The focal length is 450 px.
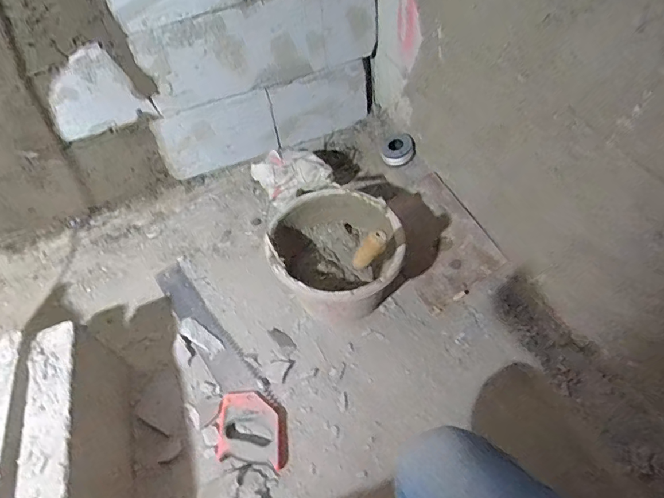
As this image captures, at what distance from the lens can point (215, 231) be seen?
119.5cm

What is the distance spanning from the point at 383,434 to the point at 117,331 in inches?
24.68

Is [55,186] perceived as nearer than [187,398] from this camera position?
No

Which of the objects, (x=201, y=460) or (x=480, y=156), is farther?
(x=480, y=156)

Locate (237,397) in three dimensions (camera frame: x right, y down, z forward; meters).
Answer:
(-0.184, 0.289, 0.878)

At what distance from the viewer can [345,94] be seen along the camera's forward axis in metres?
1.286

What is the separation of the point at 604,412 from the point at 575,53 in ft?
1.916

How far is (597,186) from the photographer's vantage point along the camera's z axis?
2.172 feet

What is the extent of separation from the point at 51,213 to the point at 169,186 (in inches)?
11.96

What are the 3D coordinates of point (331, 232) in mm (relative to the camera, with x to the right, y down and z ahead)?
(-1, -38, 1016)

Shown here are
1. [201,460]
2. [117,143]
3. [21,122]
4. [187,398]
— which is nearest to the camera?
[201,460]

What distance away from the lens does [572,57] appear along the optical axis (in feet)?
2.032

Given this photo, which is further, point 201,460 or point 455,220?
point 455,220

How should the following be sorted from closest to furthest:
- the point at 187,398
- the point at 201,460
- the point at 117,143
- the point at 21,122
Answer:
the point at 201,460, the point at 187,398, the point at 21,122, the point at 117,143

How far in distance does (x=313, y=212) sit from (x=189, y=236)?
1.254 ft

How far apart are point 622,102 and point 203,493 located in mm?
880

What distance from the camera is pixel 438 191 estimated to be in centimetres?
111.6

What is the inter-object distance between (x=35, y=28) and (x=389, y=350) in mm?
968

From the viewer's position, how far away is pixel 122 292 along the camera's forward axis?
1.090 m

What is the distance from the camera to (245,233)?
1.176 metres

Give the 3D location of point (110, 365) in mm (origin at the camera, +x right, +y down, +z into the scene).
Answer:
(-435, 228, 886)

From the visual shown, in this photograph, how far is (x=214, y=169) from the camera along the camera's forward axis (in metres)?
1.279

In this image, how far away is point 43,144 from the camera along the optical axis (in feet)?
3.480
